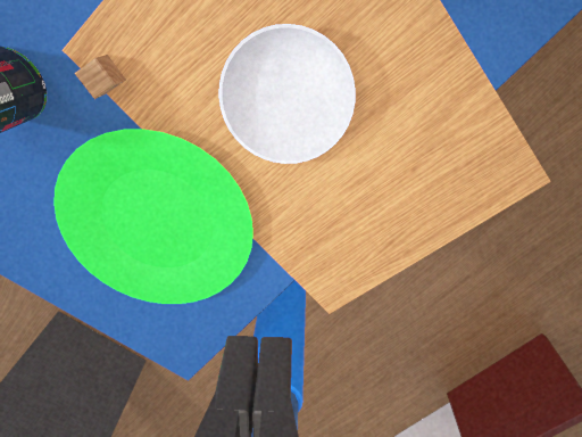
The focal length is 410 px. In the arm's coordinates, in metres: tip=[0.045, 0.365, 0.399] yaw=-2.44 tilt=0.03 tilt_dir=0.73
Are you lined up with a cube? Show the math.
Cube: pixel (100, 76)
Spot straight below the gripper: (296, 114)
Error right in the picture ≈ -0.186 m
Error up in the picture ≈ 0.035 m
Picture right, in the arm's axes = (cos(yaw), sin(yaw)) = (cos(-2.44), sin(-2.44)) = (-0.764, -0.645)
Picture up, in the arm's axes = (-sin(yaw), cos(yaw)) = (0.645, -0.764)
Move = error right * picture right + error up * picture up = -0.186 * (-0.764, -0.645) + 0.035 * (0.645, -0.764) = (0.165, 0.093) m
New position = tip + move = (0.045, 0.365) + (0.165, 0.093) = (0.210, 0.458) m
Length of the move = sqrt(0.165^2 + 0.093^2) = 0.189 m
Lined up (within 0.02 m)? 0.189 >= 0.02, so no
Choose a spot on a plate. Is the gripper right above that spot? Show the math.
Plate: pixel (154, 216)
Spot straight below the gripper: (296, 114)
Error right in the picture ≈ -0.166 m
Error up in the picture ≈ -0.127 m
Picture right, in the arm's axes = (cos(yaw), sin(yaw)) = (cos(-2.44), sin(-2.44)) = (-0.764, -0.645)
Picture up, in the arm's axes = (-sin(yaw), cos(yaw)) = (0.645, -0.764)
Move = error right * picture right + error up * picture up = -0.166 * (-0.764, -0.645) + (-0.127) * (0.645, -0.764) = (0.045, 0.204) m
New position = tip + move = (0.045, 0.365) + (0.045, 0.204) = (0.090, 0.569) m
Length of the move = sqrt(0.045^2 + 0.204^2) = 0.209 m
Lined up (within 0.02 m)? 0.209 >= 0.02, so no
